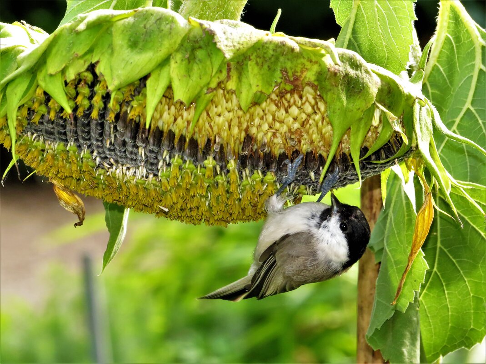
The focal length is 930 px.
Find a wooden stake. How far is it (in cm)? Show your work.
Position in the image: (368, 272)
Edges: (363, 363), (373, 176)
Apparent span = √((373 - 363)² + (363 - 176)²) = 187 px
Physical span ≈ 12.0 cm
Depth = focal length · physical span / apparent span = 930 · 12.0 / 187 = 59.7 cm
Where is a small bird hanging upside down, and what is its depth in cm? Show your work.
Position in the image: (301, 244)
Edges: (207, 298), (358, 208)
Apparent span = √((358 - 207)² + (298 - 208)²) = 176 px
Physical span ≈ 13.2 cm
Depth = focal length · physical span / apparent span = 930 · 13.2 / 176 = 69.8 cm
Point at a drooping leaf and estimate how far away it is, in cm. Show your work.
Position in the image: (391, 273)
Edges: (393, 361), (396, 169)
Apparent span = √((396 - 393)² + (361 - 169)²) = 192 px
Physical span ≈ 11.5 cm
Depth = focal length · physical span / apparent span = 930 · 11.5 / 192 = 55.7 cm
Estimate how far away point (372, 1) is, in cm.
52.0
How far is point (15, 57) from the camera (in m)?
0.451
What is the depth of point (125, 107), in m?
0.463
